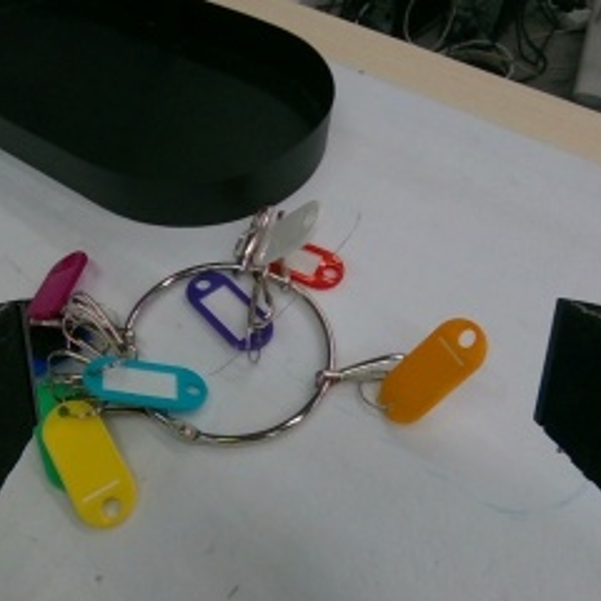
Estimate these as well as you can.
- Would a 43 mm slot accommodate the yellow tag widthwise?
a: Yes b: No
- a
- Measure the yellow tag for me, longest side.
a: 97 mm b: 25 mm c: 49 mm
- c
- Depth to the black oval tray, please.
a: 333 mm b: 74 mm c: 157 mm
- a
